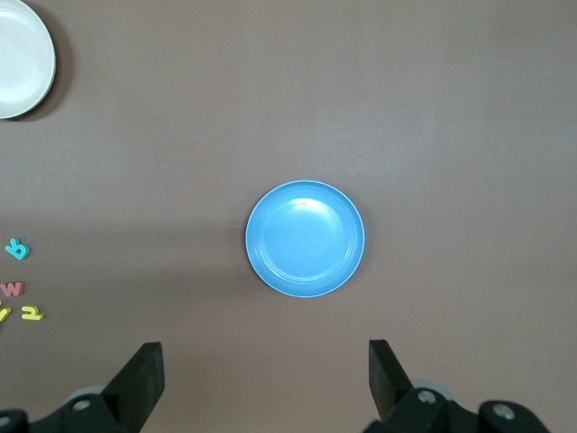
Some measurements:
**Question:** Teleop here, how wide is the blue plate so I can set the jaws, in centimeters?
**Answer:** 19.7 cm

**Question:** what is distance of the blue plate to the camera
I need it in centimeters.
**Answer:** 59.6 cm

